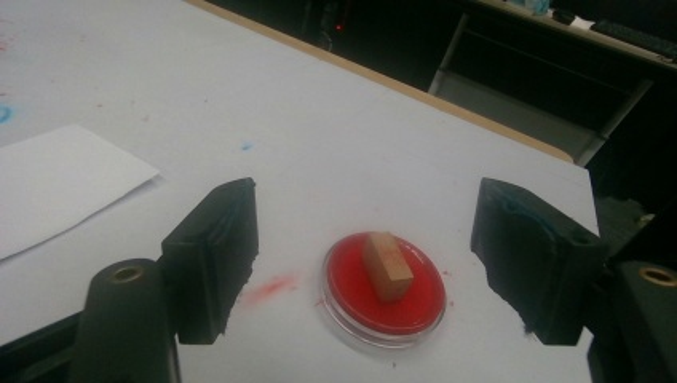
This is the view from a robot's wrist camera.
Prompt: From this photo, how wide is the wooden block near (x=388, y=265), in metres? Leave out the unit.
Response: 0.025

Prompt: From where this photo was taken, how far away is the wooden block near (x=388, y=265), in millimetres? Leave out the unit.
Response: 195

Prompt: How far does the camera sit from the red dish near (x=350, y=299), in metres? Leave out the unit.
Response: 0.198

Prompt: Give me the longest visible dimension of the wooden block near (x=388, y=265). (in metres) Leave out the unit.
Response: 0.041

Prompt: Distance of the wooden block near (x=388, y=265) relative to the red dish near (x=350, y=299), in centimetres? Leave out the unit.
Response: 2.9

